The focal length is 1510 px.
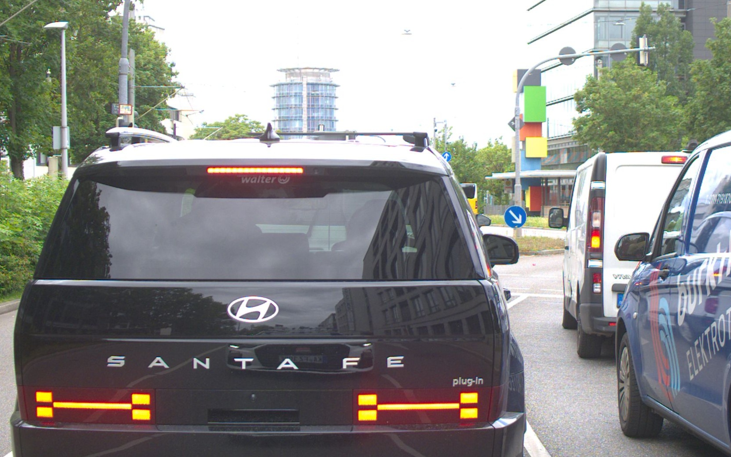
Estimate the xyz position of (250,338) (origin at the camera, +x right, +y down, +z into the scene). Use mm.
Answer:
(-370, 353, 4889)

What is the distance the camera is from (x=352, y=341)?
4.88 meters

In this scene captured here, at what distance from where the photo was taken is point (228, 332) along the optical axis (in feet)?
16.1

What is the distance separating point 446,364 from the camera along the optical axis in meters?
4.99

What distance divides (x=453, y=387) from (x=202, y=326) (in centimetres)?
84

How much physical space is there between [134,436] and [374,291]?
0.90 metres

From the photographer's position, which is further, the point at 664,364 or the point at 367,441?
the point at 664,364

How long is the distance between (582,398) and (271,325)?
691 centimetres

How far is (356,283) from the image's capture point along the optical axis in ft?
16.2

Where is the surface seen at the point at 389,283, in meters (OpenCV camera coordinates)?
(0.08, 0.18, 4.90)

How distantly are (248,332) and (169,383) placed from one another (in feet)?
1.01

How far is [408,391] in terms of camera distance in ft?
15.8

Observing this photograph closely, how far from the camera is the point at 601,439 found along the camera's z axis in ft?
31.4

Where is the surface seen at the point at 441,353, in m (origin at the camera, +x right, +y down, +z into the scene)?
(0.25, 0.40, 4.90)

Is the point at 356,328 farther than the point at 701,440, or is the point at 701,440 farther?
the point at 701,440

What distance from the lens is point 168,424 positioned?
194 inches

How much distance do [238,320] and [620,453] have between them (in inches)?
194

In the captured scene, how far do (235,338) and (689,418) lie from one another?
3.90m

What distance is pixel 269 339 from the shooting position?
16.8 feet

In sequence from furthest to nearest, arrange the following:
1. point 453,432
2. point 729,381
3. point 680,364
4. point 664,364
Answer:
1. point 664,364
2. point 680,364
3. point 729,381
4. point 453,432

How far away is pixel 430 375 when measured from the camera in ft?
16.0

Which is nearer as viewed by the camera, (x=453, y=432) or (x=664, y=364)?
(x=453, y=432)

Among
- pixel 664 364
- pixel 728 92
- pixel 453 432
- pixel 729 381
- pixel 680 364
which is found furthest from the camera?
pixel 728 92
